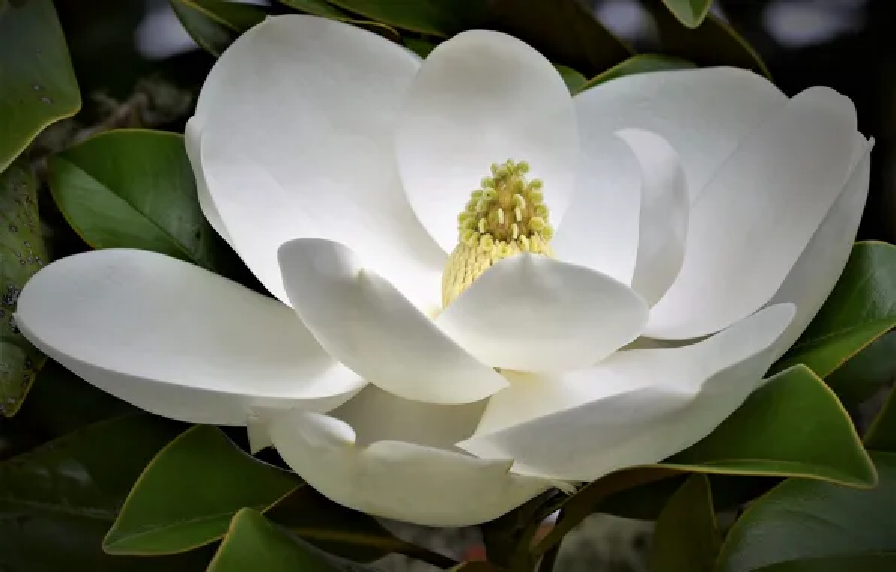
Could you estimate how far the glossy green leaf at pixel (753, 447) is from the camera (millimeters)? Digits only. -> 390
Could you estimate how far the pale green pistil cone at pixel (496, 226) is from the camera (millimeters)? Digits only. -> 443
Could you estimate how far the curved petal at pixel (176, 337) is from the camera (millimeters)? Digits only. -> 417
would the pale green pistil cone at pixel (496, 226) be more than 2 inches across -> Nope
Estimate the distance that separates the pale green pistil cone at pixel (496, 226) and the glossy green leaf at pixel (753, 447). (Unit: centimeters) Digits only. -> 9.7
